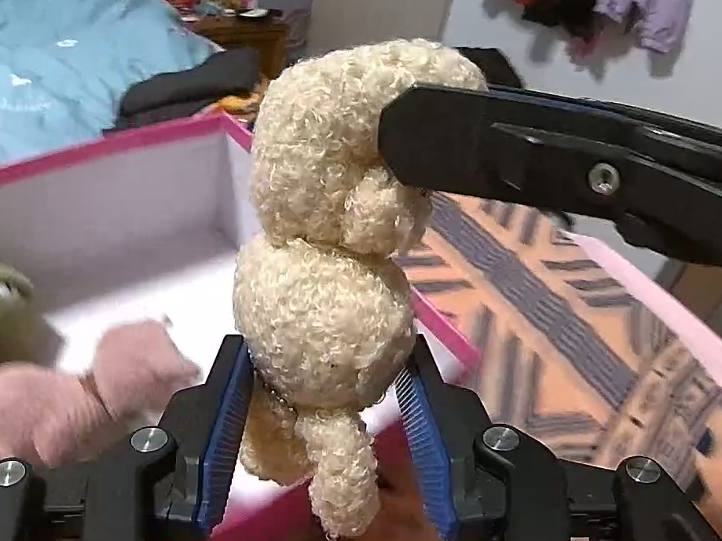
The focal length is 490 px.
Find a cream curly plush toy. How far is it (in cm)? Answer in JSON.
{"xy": [331, 238], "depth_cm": 10.0}
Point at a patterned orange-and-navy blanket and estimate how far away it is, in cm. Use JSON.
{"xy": [528, 324], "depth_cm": 36.0}
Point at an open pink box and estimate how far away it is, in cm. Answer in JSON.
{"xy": [135, 175], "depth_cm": 30.2}
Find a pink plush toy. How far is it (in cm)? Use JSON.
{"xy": [64, 403], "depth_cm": 18.7}
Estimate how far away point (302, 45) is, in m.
2.411
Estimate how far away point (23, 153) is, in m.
0.628
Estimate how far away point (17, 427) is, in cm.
18.0
